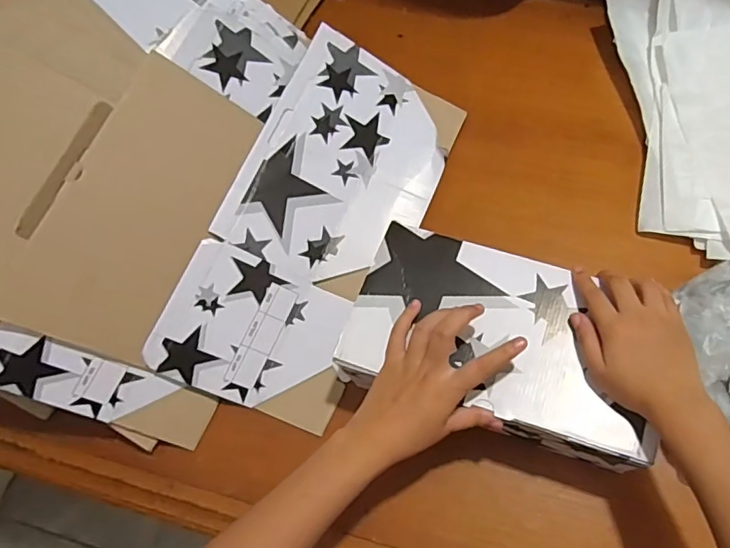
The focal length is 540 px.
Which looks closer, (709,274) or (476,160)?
(709,274)

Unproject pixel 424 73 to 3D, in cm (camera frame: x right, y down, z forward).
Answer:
(8.2, -26.9, 71.6)

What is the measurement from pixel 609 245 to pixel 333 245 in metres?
0.313

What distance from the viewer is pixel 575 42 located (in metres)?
0.694

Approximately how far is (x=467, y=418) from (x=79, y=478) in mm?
410

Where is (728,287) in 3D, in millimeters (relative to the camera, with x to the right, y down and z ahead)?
(351, 13, 475)

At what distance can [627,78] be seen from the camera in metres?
0.636

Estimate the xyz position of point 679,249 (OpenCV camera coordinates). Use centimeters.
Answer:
(35.2, -2.8, 55.8)

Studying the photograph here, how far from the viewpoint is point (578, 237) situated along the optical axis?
1.940 ft

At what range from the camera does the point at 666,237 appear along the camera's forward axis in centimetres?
56.4

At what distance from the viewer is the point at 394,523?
0.516m

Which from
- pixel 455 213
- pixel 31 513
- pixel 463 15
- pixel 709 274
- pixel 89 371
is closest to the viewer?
pixel 709 274

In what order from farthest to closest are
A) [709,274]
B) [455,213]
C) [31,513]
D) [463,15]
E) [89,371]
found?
[31,513], [463,15], [455,213], [89,371], [709,274]

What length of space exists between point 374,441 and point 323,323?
20.9cm

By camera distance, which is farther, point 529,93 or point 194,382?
point 529,93

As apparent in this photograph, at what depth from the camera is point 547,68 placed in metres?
0.688

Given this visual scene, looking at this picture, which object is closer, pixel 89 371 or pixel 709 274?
pixel 709 274

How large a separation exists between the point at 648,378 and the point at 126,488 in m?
0.513

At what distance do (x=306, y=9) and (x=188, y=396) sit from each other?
0.547 meters

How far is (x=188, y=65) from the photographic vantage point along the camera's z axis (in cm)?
57.0

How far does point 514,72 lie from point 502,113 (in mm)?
72

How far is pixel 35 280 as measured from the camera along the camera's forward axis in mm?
571

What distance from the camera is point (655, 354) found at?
0.393 metres
